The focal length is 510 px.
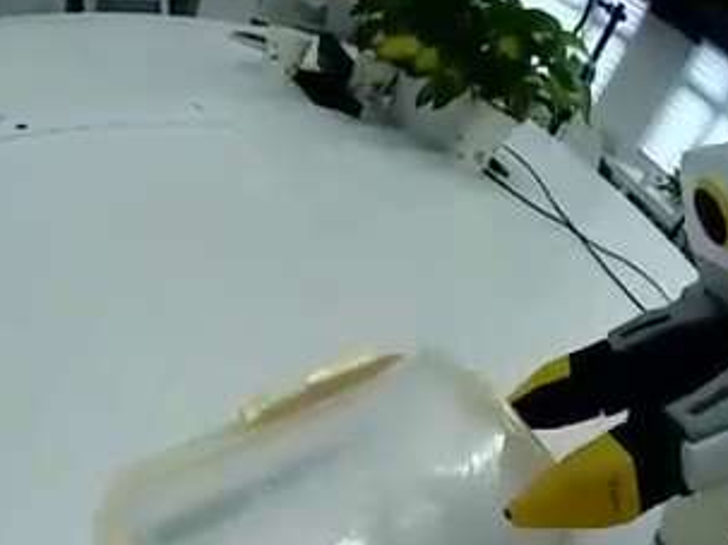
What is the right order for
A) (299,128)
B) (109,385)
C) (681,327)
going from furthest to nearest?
(299,128) → (109,385) → (681,327)

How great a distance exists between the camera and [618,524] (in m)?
0.144

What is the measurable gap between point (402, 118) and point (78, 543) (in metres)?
0.731

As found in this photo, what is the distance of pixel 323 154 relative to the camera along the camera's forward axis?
558 mm

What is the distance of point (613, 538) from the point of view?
0.979 feet

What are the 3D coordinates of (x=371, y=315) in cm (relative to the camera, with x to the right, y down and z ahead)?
(0.5, 3.0, 35.2)

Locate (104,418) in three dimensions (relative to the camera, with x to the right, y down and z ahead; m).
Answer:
(-0.116, 0.063, 0.201)

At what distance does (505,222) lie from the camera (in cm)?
65.9

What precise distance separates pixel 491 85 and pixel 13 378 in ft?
2.315

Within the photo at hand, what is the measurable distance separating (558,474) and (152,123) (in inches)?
18.33

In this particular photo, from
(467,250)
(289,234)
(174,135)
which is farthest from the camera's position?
(467,250)

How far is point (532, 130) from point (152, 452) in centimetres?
163.9

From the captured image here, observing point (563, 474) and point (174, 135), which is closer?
point (563, 474)

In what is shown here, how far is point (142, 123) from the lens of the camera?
0.457m

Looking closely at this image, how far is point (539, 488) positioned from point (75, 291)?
250mm

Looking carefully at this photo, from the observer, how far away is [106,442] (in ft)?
0.630

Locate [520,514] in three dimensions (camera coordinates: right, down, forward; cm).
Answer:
(5.7, 7.8, 15.5)

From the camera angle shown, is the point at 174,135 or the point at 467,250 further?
the point at 467,250

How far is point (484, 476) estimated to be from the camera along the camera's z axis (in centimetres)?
17.9

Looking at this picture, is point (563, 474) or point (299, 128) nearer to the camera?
point (563, 474)

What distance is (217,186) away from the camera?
407 millimetres

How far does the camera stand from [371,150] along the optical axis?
63.8 centimetres
